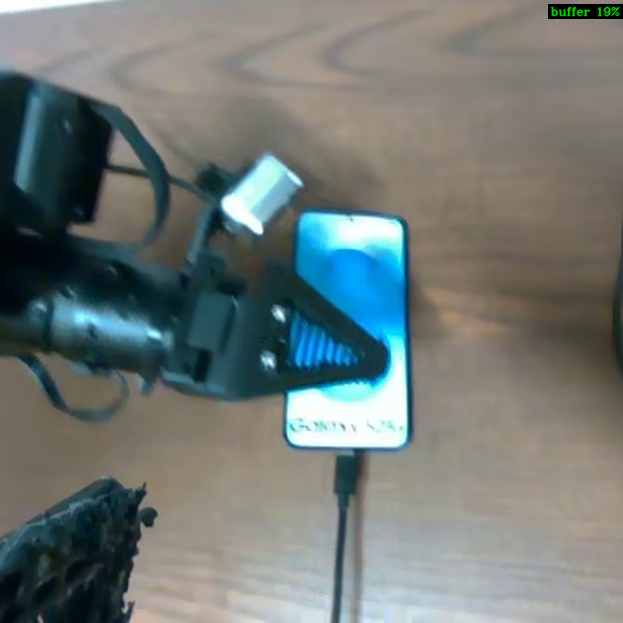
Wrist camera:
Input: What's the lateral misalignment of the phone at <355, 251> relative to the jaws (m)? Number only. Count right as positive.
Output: -0.028
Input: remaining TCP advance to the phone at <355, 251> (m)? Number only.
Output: 0.298
